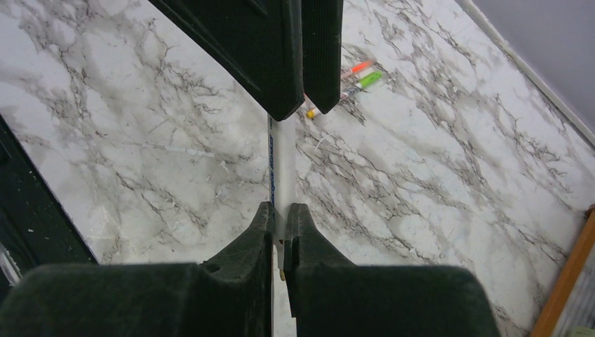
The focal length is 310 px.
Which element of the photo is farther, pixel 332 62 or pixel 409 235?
pixel 409 235

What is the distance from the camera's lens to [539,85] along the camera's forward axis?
0.54 m

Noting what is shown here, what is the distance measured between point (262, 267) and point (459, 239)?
43.1 centimetres

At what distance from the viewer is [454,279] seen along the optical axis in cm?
3.3

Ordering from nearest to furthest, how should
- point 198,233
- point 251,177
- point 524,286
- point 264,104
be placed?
point 264,104, point 198,233, point 251,177, point 524,286

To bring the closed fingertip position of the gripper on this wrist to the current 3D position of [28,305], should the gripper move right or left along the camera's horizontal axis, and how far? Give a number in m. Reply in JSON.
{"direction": "left", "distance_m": 0.021}

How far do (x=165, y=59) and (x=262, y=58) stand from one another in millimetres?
371

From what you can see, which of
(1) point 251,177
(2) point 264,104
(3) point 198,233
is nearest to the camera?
(2) point 264,104

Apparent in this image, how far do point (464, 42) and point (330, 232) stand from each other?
0.42 m

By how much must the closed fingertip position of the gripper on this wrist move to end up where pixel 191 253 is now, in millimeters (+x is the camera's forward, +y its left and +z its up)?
(207, 120, -78)

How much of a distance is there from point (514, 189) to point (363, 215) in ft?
0.85

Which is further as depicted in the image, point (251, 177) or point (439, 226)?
point (439, 226)

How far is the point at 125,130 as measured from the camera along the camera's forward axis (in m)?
0.38

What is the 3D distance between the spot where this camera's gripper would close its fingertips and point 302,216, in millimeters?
31

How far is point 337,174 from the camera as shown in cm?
41.9

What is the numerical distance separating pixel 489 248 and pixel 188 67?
19.58 inches

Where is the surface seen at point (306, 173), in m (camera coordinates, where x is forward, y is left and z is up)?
(0.410, -0.009, -0.004)

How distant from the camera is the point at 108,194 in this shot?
0.36 meters

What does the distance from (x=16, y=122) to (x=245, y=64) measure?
40.3 centimetres

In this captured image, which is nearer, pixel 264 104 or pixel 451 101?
pixel 264 104

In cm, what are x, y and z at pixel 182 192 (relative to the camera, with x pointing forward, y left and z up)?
(37.3, 14.5, -2.7)

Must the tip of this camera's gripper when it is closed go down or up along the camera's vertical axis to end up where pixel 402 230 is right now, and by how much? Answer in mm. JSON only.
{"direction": "down", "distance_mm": 63}

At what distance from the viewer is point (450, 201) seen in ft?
1.45

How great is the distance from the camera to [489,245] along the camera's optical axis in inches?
17.06

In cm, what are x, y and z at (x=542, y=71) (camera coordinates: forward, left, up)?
(55.5, -44.7, 18.3)

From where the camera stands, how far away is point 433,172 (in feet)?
1.47

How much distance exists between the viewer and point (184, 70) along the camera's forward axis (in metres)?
0.42
